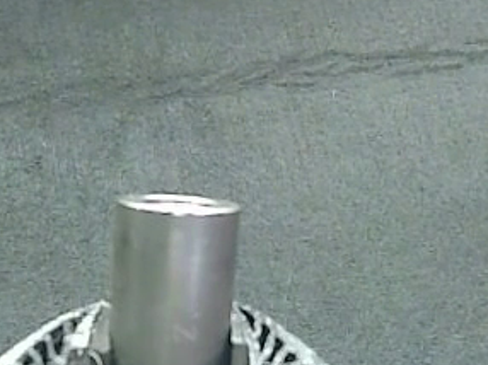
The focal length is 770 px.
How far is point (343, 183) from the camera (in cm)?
32.2
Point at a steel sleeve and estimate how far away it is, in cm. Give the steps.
Position in the image: (174, 299)
Endpoints: (110, 315), (229, 326)
Apparent size = √((229 − 110)² + (326 − 315)²) = 120 px
Real size ≈ 1.8 cm
Depth = focal length × real size ÷ apparent size = 770 × 1.8 ÷ 120 = 11.6 cm
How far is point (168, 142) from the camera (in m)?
0.314
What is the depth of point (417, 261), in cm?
31.2
